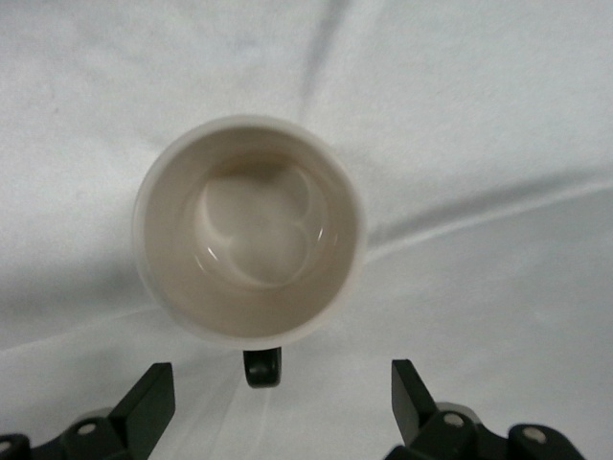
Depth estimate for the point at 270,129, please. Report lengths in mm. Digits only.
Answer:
232
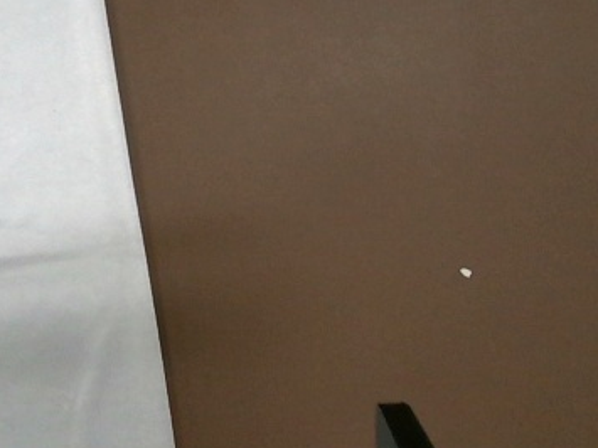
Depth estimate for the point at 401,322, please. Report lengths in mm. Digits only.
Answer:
632
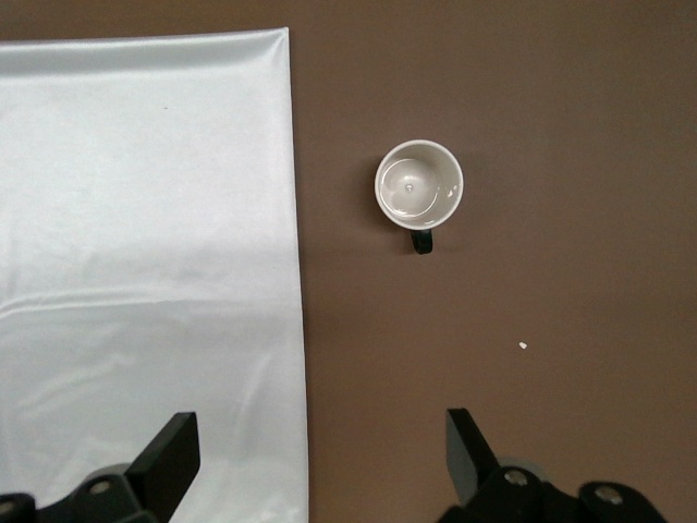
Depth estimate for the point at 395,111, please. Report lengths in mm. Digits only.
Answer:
524
